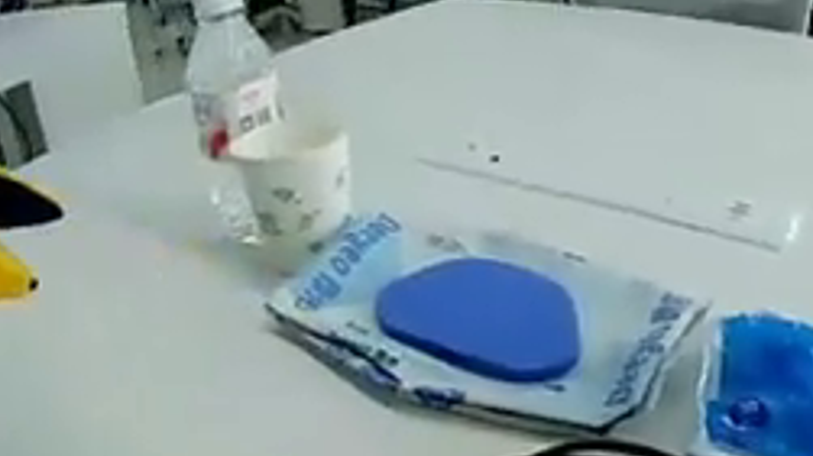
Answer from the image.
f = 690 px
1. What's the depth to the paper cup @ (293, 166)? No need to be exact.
I'd say 0.38 m.
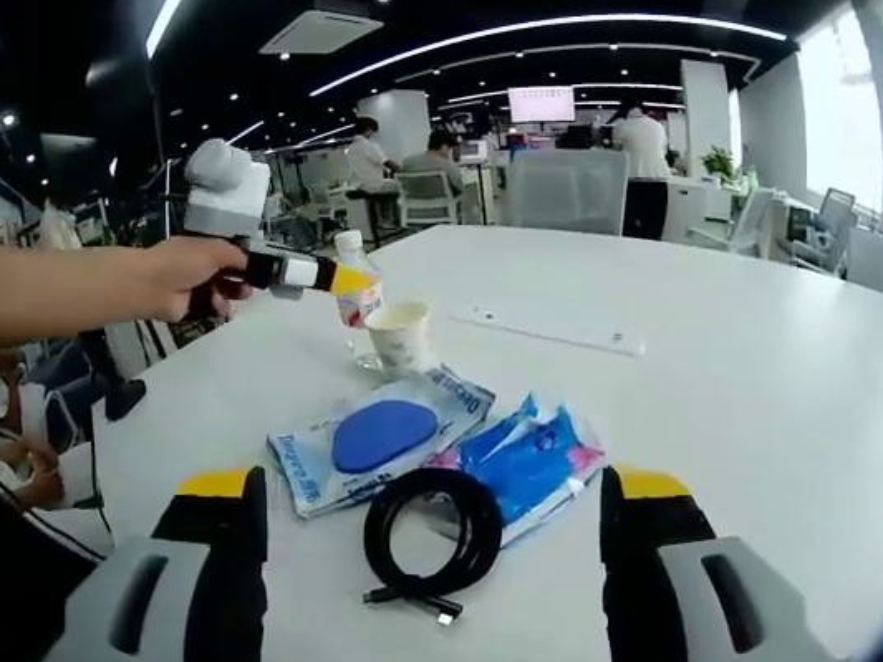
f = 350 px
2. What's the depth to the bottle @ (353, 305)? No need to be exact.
I'd say 0.43 m.
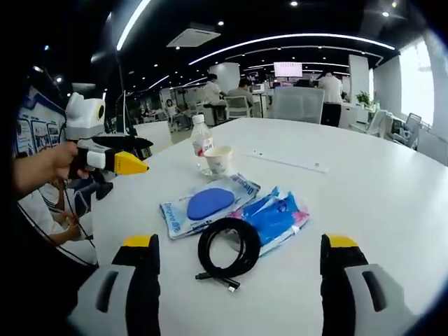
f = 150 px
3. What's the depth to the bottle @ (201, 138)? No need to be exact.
I'd say 0.40 m.
